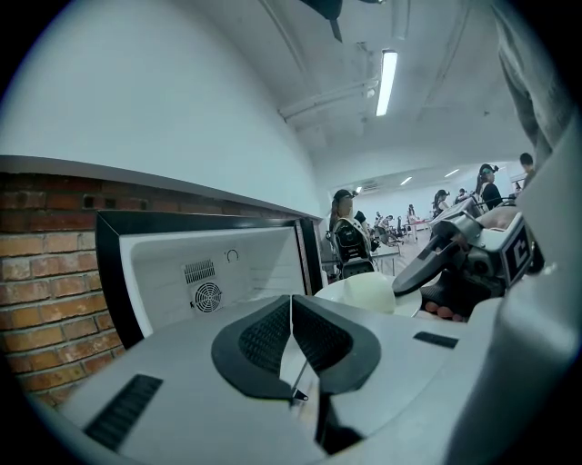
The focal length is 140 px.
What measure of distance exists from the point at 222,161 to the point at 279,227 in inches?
18.66

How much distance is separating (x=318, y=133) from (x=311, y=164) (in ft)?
2.435

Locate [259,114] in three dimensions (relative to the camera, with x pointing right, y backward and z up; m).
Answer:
(-0.268, -0.948, 1.001)

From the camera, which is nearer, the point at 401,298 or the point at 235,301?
the point at 401,298

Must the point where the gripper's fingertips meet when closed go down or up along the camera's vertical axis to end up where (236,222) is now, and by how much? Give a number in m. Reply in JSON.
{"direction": "up", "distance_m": 0.068}

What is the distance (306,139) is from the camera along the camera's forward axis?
8.201ft

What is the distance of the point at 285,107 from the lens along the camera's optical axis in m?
1.384

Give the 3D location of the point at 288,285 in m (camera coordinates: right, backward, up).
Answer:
(-0.008, -0.425, -0.173)

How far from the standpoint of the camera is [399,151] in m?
2.392

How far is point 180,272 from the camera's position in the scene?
10.81 inches

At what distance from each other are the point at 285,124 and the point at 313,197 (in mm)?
1273

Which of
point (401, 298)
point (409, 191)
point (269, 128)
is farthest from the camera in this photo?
point (409, 191)

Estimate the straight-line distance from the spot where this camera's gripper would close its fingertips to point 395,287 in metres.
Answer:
0.137

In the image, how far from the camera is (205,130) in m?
0.463

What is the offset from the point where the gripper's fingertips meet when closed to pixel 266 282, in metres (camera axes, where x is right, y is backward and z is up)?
(-0.091, -0.344, -0.122)

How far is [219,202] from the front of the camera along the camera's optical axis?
66.6cm

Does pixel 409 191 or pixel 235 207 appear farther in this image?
pixel 409 191

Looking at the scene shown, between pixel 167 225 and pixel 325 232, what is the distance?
3125mm

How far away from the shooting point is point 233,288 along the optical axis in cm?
40.8

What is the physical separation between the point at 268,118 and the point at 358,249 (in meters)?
1.573

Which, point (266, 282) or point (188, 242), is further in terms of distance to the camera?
point (266, 282)

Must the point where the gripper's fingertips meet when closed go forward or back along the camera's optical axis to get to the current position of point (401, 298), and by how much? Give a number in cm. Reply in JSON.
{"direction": "forward", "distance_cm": 3.2}

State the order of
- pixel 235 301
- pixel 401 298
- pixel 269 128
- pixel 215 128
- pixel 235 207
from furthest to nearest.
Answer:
pixel 269 128, pixel 235 207, pixel 215 128, pixel 235 301, pixel 401 298

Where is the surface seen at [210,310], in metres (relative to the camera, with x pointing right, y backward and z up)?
(-0.221, -0.316, -0.215)

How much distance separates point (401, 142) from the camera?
7.641 ft

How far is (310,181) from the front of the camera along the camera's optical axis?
8.050ft

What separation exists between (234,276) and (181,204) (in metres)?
0.372
